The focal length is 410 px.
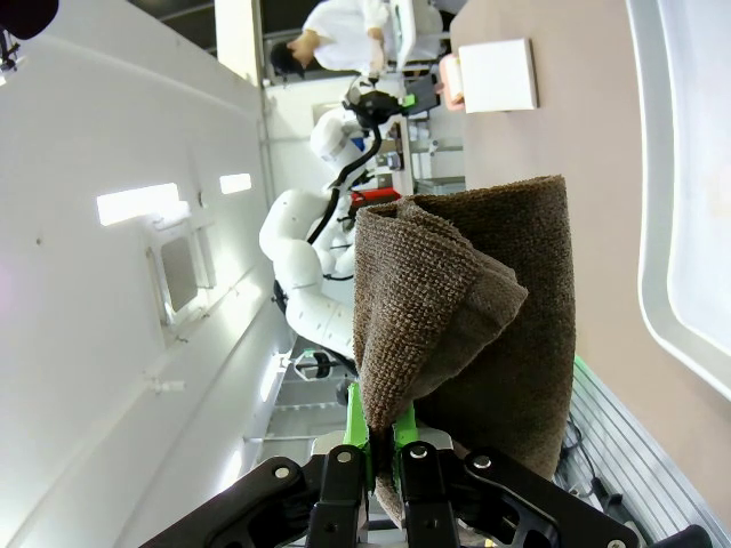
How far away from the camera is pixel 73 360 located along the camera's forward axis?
1.745 metres

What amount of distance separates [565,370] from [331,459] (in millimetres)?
90

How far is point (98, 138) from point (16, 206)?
872mm

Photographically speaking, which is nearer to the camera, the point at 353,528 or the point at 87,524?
the point at 353,528

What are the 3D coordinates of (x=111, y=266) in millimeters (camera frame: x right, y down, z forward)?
(-1532, -99, 2195)

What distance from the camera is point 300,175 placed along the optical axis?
5403 millimetres

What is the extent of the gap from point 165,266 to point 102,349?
3.198 feet

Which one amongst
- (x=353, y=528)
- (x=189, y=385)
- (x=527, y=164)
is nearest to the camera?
(x=353, y=528)

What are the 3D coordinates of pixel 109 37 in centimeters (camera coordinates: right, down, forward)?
(-177.9, -170.8, 213.1)

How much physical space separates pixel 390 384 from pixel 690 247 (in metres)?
0.303

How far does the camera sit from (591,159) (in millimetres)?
414

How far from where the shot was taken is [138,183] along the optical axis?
257.3 centimetres

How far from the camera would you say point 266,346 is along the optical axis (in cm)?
487.0

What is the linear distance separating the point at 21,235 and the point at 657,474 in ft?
7.698

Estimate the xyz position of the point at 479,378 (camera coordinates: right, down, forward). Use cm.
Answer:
(3.8, 3.2, 13.2)

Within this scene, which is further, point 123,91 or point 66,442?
point 123,91

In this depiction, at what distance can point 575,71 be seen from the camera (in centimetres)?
40.2

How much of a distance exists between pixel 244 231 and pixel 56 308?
3089mm

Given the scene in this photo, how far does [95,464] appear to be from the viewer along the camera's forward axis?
5.600ft

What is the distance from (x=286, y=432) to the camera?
169.08 inches

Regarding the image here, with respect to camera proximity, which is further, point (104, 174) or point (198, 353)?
point (198, 353)

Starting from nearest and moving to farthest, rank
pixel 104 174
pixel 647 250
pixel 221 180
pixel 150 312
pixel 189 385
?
pixel 647 250
pixel 104 174
pixel 150 312
pixel 189 385
pixel 221 180

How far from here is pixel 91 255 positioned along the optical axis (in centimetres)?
202.0
